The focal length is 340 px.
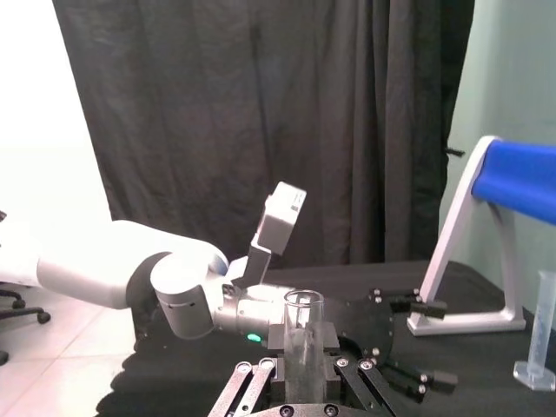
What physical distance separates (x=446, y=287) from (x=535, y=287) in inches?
17.26

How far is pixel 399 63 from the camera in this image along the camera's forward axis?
769 mm

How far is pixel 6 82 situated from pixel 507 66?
6.090ft

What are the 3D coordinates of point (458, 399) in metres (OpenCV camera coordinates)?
(0.198, 0.207, 0.379)

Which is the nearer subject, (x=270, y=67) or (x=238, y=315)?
(x=238, y=315)

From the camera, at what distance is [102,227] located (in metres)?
0.408

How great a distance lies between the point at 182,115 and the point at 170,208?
0.348m

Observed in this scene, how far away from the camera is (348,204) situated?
42.43 inches

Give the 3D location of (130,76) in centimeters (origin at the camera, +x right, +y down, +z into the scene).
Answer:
(-51.6, -47.0, 116.3)

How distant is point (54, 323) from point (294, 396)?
2.172 meters

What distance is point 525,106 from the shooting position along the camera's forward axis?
0.869m

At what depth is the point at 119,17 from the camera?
1111mm

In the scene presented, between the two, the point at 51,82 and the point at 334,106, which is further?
the point at 51,82

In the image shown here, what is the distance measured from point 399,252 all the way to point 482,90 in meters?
0.605

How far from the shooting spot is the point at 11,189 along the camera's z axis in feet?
5.219

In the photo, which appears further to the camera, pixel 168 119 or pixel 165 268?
pixel 168 119

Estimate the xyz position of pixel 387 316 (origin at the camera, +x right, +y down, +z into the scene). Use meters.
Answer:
(0.101, 0.098, 0.327)

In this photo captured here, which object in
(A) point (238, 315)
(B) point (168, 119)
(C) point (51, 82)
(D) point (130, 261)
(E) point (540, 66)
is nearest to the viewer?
(A) point (238, 315)

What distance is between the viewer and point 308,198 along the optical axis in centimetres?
118.3

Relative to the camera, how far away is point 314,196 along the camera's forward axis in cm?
117.5

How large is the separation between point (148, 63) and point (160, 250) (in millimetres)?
974

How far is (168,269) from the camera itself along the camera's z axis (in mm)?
354

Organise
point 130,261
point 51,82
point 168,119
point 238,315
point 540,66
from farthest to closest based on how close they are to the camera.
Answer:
point 51,82 → point 168,119 → point 540,66 → point 130,261 → point 238,315
